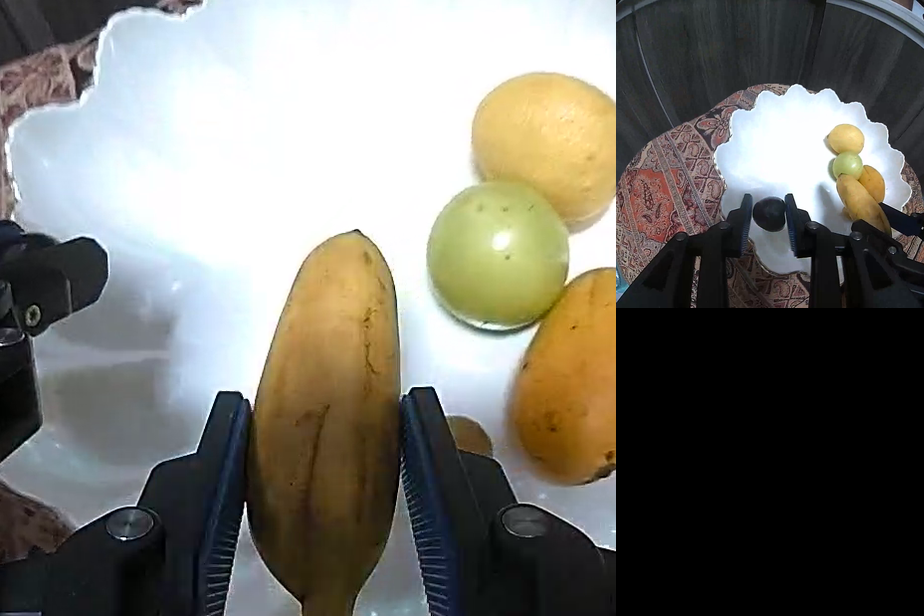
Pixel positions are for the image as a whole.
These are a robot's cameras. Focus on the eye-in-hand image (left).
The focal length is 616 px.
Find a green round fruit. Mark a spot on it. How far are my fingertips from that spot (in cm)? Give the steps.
Where the fingertips would meet: at (327, 413), depth ≈ 12.9 cm
Green round fruit: at (499, 254), depth ≈ 18.2 cm
Ahead = object depth − fingertip depth = 18.2 − 12.9 = 5.3 cm
Right of the fingertips ≈ 5.3 cm
Down from the fingertips ≈ -3.3 cm
Distance = √(ahead² + right² + down²) = √(5.3² + 5.3² + (-3.3)²) = 8.2 cm
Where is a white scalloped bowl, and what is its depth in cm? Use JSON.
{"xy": [114, 78], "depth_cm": 23.8}
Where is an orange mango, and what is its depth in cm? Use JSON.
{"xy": [598, 371], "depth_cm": 15.9}
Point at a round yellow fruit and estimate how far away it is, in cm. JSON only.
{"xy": [551, 147], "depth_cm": 19.4}
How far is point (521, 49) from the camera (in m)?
0.242
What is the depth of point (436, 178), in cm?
24.8
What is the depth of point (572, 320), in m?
0.175
